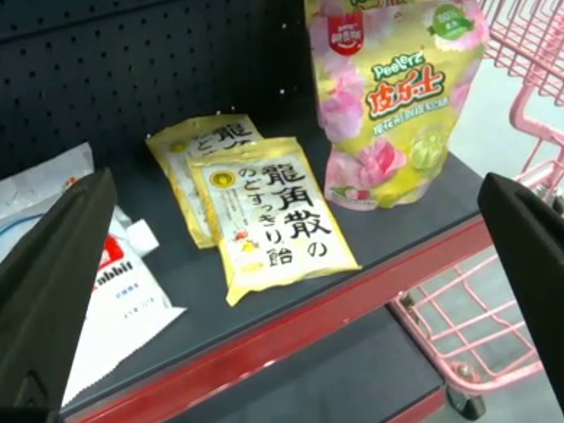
Let me know the depth of the point at column 231, row 263. (Unit: centimeters) Roughly is fine. Digits only.
Answer:
45
How far into the scene is the point at column 5, row 25, counting from the camera (centimeters)? Roughly is fine. Digits only.
Answer:
43
In this picture, how far from the camera is the point at column 398, row 365 (centimeters)? Roughly is fine. Digits only.
Answer:
83
distance from camera to the point at column 108, row 267 (centimeters)? Roughly is fine. Digits only.
Answer:
42
